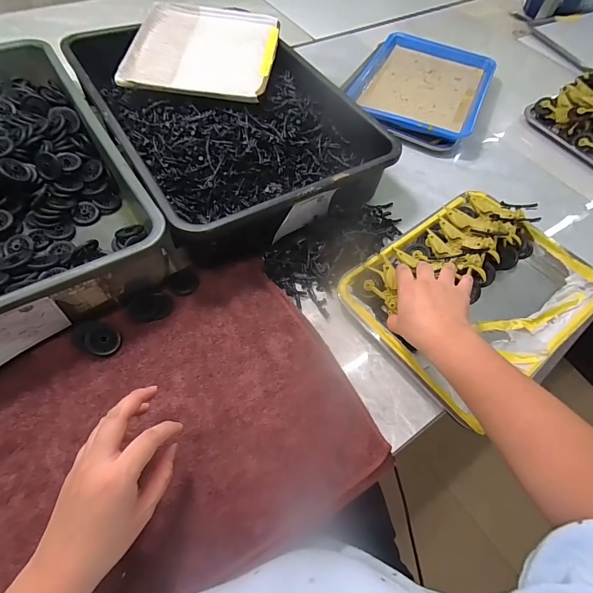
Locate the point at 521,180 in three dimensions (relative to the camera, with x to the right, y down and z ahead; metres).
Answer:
(0.419, -0.216, 0.674)

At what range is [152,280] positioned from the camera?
0.49m

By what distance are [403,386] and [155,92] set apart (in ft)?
1.95

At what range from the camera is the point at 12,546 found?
1.096 feet

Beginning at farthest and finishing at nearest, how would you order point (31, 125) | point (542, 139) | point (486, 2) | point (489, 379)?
1. point (486, 2)
2. point (542, 139)
3. point (31, 125)
4. point (489, 379)

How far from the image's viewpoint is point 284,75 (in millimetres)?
676

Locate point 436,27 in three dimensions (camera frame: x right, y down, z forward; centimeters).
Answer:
(38.9, -74.7, 100.6)

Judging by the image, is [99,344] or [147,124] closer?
[99,344]

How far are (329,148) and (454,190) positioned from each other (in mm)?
246

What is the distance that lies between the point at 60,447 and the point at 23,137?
0.44 m

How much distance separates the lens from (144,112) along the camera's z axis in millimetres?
612

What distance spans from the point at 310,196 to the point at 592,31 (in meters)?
1.19

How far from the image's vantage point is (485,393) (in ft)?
1.12

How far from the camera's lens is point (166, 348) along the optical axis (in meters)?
0.44

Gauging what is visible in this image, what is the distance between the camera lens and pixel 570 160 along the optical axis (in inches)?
28.50

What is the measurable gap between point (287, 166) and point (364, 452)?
0.46 metres

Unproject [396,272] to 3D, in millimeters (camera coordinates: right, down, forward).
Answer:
(129, -31, 469)

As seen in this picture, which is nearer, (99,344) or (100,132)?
(99,344)

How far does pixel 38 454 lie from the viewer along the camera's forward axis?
14.73 inches

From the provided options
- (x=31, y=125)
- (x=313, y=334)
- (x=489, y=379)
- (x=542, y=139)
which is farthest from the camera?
(x=542, y=139)

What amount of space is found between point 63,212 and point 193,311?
254mm

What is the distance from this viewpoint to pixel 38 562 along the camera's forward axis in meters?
0.26

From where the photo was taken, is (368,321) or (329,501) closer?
(329,501)
